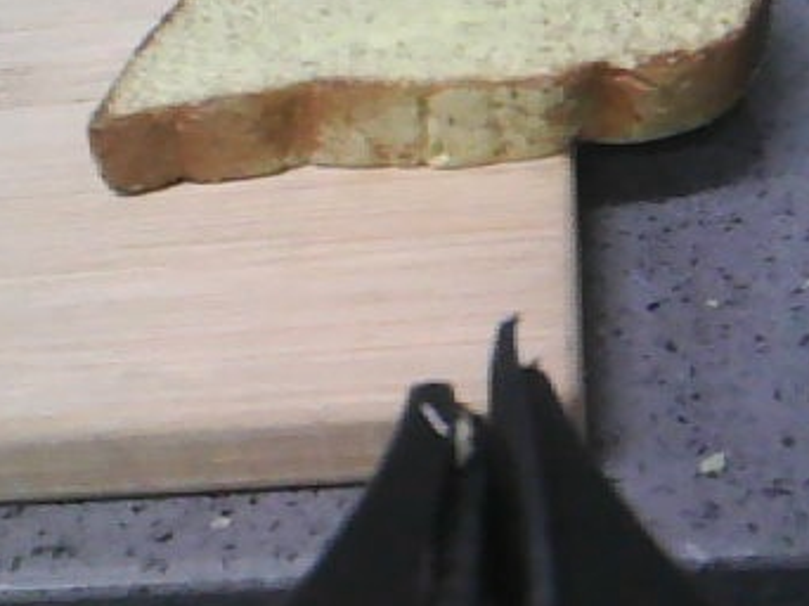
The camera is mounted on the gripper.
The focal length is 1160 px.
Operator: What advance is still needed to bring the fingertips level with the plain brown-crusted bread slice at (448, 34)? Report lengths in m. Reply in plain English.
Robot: Looking down the gripper's axis, the fingertips are behind the plain brown-crusted bread slice at (448, 34) by 0.146 m.
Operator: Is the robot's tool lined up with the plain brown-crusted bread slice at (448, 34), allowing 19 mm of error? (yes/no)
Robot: yes
